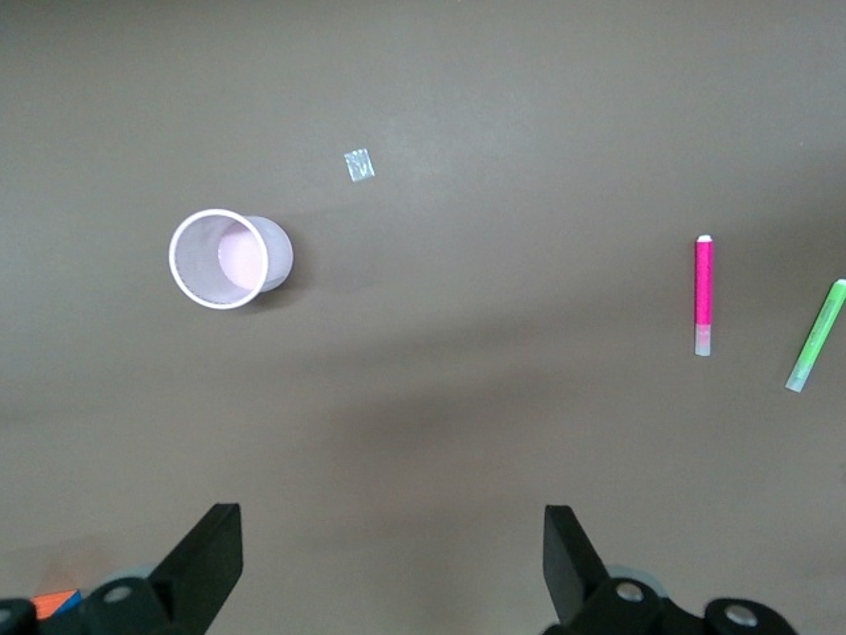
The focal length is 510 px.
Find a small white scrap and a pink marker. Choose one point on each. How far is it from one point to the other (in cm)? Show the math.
Small white scrap: at (360, 166), depth ≈ 53.7 cm
Pink marker: at (703, 244), depth ≈ 54.3 cm
Difference in the image plane ≈ 37.4 cm
Depth difference = 54.3 − 53.7 = 0.6 cm
Total distance = √(difference in the image plane² + depth difference²) = √(37.4² + 0.6²) = 37.4 cm
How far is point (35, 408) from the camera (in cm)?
58.8
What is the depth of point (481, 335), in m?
0.570
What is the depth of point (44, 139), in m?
0.534
